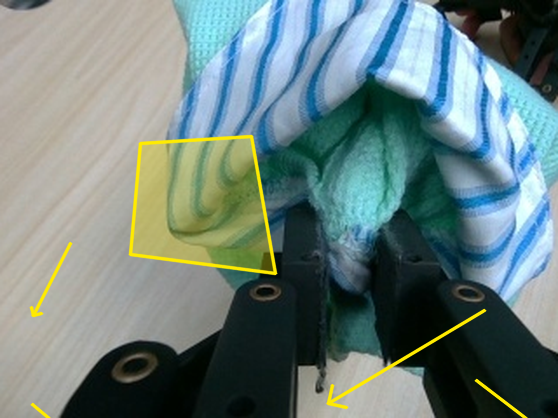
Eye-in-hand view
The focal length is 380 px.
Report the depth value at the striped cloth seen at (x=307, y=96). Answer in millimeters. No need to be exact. Approximately 76 millimeters.
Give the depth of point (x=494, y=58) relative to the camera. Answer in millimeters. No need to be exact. Approximately 325 millimeters.
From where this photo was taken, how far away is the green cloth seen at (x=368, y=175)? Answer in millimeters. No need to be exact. Approximately 92 millimeters.
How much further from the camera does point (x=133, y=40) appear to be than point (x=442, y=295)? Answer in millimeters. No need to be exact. Approximately 251 millimeters.
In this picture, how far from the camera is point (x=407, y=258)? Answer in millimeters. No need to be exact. Approximately 77 millimeters.
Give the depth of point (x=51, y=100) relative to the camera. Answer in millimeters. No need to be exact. Approximately 294 millimeters.
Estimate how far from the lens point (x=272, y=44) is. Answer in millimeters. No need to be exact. Approximately 92 millimeters.
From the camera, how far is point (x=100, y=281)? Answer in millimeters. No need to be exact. Approximately 242 millimeters.
